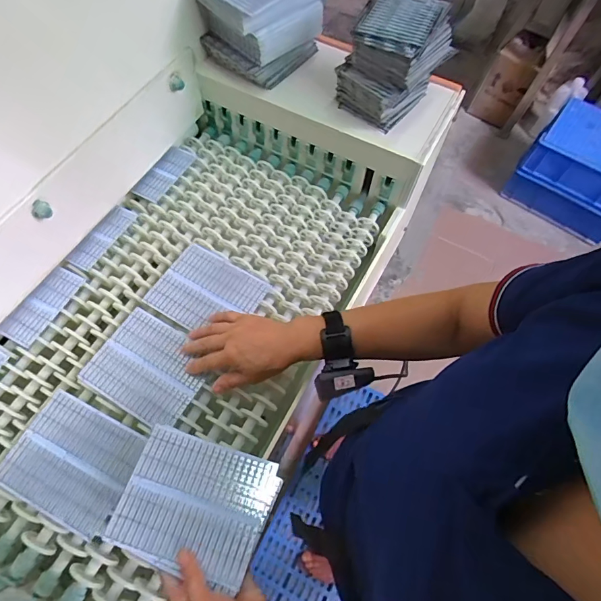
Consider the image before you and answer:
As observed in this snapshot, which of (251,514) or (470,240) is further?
(470,240)

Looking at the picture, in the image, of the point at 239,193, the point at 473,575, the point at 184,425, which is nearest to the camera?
the point at 473,575

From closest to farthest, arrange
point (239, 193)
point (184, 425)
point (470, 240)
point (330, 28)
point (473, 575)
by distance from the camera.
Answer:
1. point (473, 575)
2. point (184, 425)
3. point (239, 193)
4. point (470, 240)
5. point (330, 28)

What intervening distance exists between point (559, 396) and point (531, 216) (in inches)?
74.17

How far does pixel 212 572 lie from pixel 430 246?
1.565 meters

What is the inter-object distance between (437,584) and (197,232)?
559 mm

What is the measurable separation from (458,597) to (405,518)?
65mm

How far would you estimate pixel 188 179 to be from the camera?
2.320 ft

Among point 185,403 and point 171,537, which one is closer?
point 171,537

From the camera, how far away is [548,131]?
1.702 meters

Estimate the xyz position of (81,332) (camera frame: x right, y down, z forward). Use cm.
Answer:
(-31.0, 4.5, 58.2)

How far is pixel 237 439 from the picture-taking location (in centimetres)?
52.2

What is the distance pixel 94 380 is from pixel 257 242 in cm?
30.5

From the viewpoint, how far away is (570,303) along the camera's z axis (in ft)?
0.911

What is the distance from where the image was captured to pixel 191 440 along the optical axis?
460 mm

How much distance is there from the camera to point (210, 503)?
429 mm

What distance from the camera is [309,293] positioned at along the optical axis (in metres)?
0.630

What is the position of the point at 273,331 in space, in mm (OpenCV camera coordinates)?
(-33, 38, 508)

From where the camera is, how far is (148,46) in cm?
80.5

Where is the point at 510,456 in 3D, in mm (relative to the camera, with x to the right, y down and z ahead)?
(119, 89, 236)

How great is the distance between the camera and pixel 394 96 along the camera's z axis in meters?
0.571

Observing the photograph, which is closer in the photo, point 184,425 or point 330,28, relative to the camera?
point 184,425

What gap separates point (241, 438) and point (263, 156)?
50.2 cm
